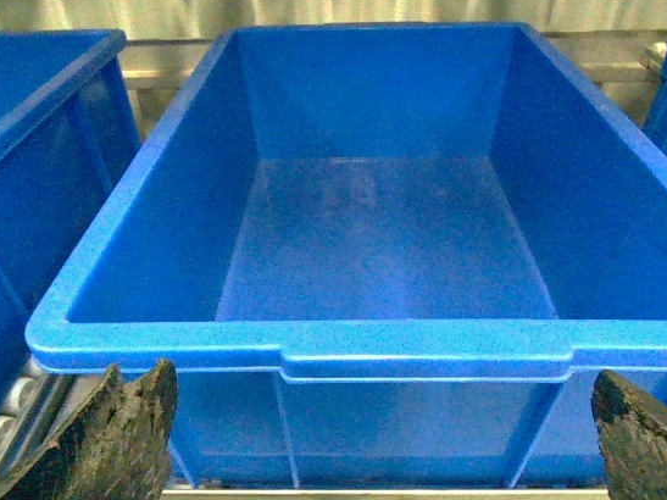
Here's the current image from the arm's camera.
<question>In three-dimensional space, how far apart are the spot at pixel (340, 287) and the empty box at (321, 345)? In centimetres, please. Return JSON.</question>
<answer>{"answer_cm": 29}</answer>
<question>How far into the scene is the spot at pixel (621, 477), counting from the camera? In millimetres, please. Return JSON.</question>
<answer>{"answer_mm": 84}</answer>
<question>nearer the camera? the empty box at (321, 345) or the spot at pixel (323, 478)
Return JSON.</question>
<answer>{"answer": "empty box at (321, 345)"}</answer>
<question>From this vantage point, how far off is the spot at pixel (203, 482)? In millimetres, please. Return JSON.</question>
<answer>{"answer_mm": 306}</answer>
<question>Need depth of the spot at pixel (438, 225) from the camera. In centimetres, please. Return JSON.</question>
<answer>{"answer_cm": 56}</answer>
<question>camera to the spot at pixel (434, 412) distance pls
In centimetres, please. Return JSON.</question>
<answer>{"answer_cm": 24}</answer>
